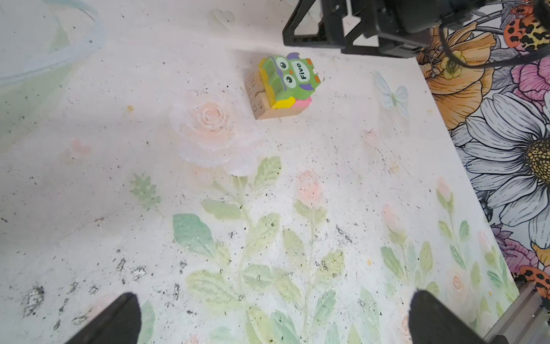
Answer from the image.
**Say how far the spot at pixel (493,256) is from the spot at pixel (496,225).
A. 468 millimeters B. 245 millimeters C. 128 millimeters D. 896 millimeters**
C

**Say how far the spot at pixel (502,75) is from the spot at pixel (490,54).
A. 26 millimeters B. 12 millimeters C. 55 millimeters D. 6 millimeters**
C

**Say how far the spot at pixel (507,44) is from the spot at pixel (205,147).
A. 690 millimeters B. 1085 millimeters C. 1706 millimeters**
A

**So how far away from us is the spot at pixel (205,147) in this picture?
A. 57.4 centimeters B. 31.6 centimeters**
B

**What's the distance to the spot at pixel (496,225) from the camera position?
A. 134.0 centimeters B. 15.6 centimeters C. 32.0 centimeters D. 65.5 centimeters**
D

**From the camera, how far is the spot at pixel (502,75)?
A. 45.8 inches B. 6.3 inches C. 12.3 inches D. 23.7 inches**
D

